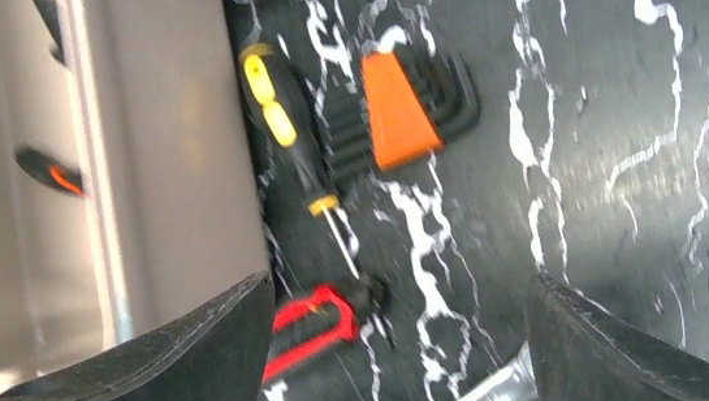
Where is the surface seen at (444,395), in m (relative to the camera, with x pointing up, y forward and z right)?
(-0.087, 0.247, 0.040)

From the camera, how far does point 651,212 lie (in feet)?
0.692

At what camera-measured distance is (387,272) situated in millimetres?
264

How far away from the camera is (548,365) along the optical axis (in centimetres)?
12.0

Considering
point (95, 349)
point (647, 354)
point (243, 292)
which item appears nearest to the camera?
point (647, 354)

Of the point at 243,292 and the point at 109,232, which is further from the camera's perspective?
the point at 109,232

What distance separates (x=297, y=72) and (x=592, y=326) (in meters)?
0.224

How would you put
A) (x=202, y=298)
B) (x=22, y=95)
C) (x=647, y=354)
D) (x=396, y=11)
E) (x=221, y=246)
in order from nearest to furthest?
1. (x=647, y=354)
2. (x=202, y=298)
3. (x=221, y=246)
4. (x=396, y=11)
5. (x=22, y=95)

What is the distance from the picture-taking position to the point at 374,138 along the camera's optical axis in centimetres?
25.9

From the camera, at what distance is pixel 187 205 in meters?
0.232

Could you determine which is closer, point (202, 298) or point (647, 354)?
point (647, 354)

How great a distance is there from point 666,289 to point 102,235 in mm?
205

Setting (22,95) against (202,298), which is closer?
(202,298)

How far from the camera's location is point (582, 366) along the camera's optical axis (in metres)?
0.097

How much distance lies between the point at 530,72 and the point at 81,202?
27.5 centimetres

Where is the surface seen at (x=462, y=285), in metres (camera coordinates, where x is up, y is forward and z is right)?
(-0.038, 0.246, 0.048)

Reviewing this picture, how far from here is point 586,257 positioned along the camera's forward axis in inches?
8.72

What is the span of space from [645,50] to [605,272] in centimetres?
9.0

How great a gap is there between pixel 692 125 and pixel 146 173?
20.6 cm

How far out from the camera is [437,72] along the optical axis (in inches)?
9.58

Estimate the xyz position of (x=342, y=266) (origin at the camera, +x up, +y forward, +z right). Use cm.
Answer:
(-3.2, 27.5, -0.5)

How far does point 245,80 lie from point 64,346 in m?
0.208

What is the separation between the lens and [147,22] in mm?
234
